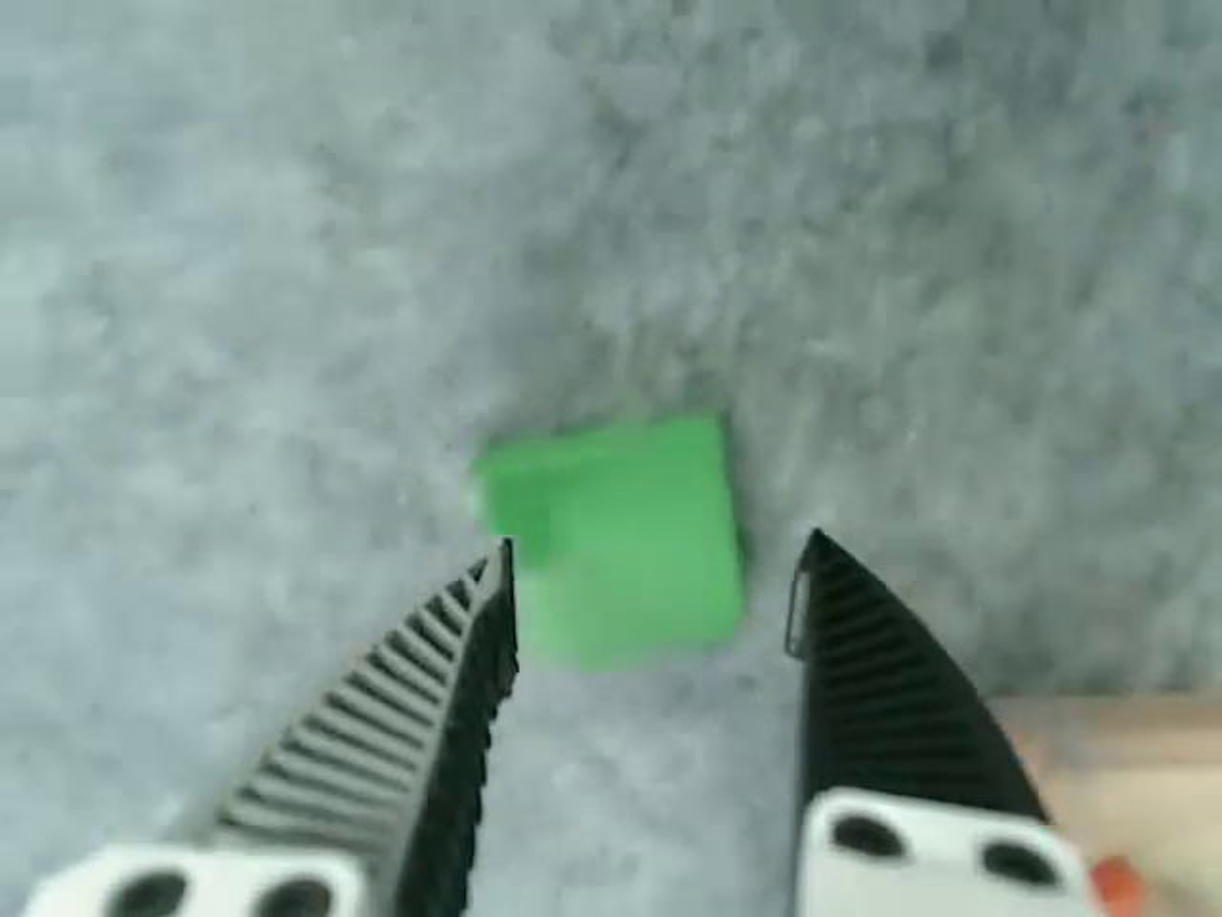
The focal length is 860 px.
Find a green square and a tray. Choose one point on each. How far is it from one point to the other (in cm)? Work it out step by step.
Green square: at (615, 537), depth ≈ 12.7 cm
Tray: at (1117, 734), depth ≈ 14.6 cm
Gap in the image plane ≈ 9.1 cm
Depth gap = 14.6 − 12.7 = 1.9 cm
Total distance = √(gap in the image plane² + depth gap²) = √(9.1² + 1.9²) = 9.3 cm
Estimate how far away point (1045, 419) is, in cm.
13.2
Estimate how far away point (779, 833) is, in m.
0.16
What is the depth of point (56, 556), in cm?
13.2
